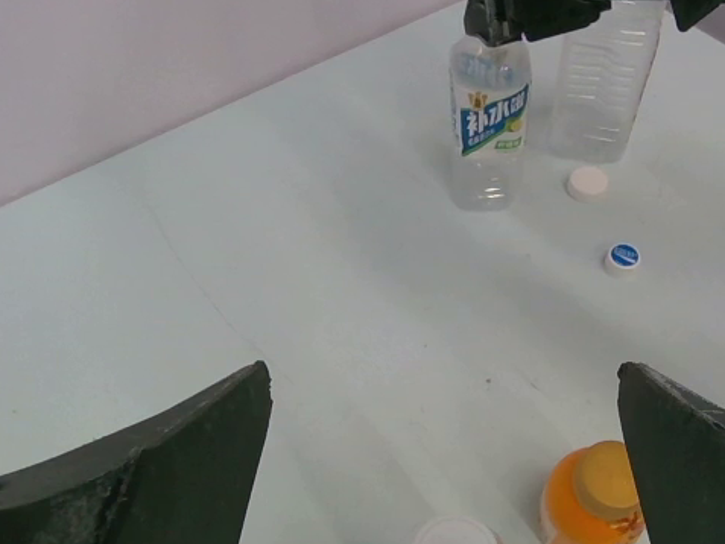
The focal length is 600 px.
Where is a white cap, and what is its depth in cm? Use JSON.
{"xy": [588, 181], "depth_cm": 59.7}
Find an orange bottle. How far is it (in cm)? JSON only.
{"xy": [592, 520], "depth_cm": 34.4}
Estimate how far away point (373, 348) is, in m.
0.507
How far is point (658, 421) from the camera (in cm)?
12.0
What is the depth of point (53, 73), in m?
0.554
